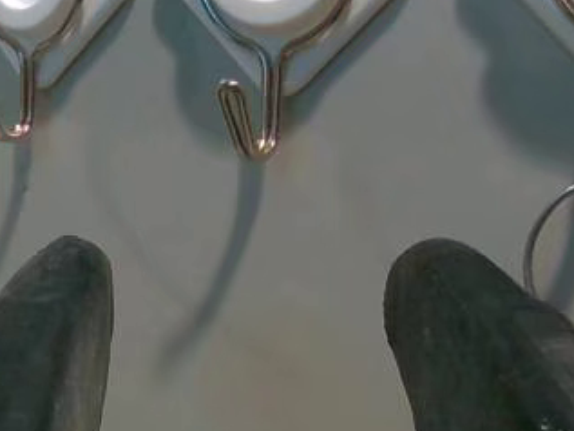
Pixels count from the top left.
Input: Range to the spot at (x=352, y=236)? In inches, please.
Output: about 5.3 in
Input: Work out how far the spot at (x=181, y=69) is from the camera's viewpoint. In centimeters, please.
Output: about 14.4 cm
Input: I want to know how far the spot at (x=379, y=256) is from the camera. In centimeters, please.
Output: about 13.2 cm
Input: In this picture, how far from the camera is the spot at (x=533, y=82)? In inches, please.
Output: about 4.7 in
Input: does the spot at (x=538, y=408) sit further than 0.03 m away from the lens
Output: yes
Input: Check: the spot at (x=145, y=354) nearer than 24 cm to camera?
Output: yes
